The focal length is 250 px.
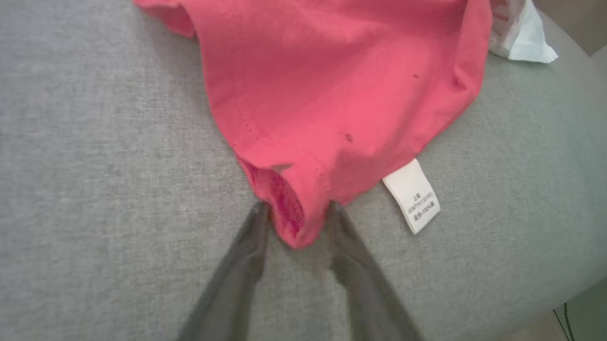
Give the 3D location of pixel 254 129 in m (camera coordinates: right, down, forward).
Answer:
(-0.023, -0.019, 0.117)

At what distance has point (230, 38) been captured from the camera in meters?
0.106

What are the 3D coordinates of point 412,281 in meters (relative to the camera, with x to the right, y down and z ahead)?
(0.055, 0.056, 0.123)

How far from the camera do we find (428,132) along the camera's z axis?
154mm

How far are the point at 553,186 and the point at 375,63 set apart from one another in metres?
0.185

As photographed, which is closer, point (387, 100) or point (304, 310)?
point (304, 310)

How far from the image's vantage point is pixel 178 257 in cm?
8.9

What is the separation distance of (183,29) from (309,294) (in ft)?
0.439

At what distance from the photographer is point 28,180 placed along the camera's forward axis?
0.079m

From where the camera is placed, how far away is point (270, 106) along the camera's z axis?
123 millimetres

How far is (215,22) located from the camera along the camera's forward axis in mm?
101

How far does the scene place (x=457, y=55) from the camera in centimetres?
17.1

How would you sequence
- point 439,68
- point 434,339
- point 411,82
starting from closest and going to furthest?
point 434,339 → point 411,82 → point 439,68

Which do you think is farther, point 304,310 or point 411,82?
point 411,82

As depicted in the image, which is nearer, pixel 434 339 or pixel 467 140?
pixel 434 339

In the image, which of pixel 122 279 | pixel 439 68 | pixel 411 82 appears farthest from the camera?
pixel 439 68

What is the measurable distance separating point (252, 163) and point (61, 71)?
0.086 m

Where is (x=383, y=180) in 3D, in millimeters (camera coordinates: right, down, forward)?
(41, 5, 130)

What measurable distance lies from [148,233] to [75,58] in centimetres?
8.2

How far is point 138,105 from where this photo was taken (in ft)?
0.336

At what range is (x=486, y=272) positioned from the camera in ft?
0.472

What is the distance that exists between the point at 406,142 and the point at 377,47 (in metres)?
0.065

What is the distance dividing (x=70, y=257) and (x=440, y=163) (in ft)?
0.603
